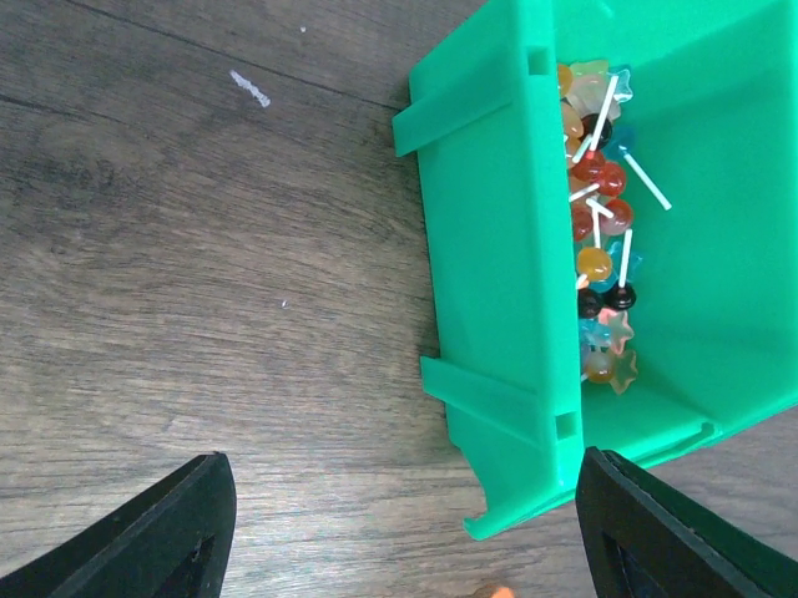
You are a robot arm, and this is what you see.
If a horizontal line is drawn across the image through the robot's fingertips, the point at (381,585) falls below it.
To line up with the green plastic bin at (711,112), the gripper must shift right.
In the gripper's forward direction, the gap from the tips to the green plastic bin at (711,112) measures 5in.
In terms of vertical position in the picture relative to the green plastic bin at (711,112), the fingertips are further down.
